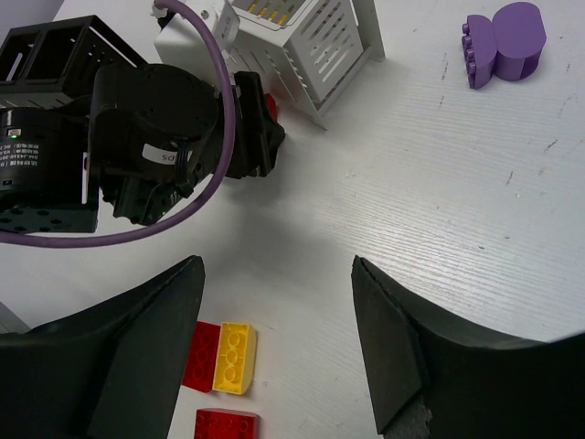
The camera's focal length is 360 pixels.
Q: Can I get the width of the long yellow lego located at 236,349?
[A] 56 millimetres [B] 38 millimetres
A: B
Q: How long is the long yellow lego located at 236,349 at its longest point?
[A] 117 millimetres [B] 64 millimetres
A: B
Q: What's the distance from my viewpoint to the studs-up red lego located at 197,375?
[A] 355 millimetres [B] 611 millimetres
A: A
